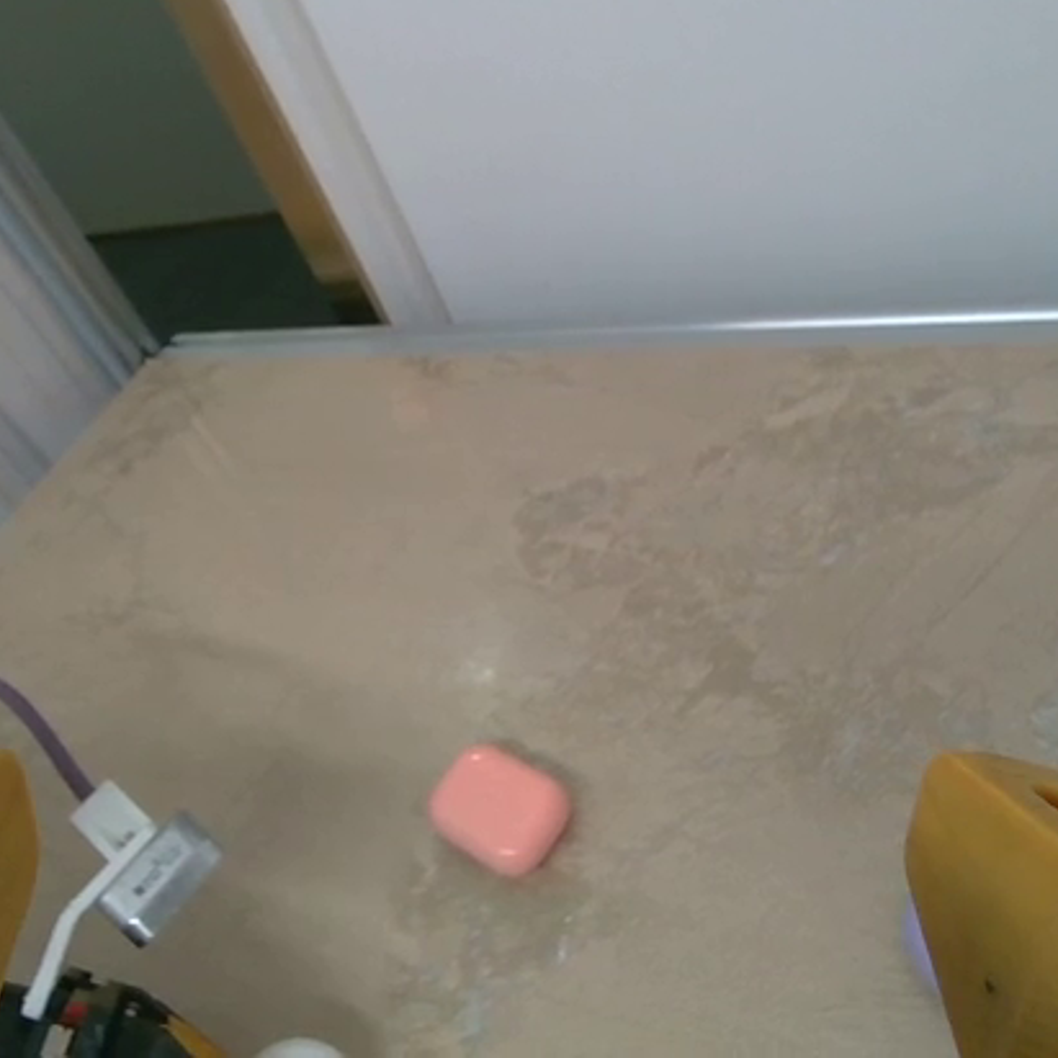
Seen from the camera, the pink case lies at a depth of 16.8 inches.
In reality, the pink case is 2.2 inches wide.
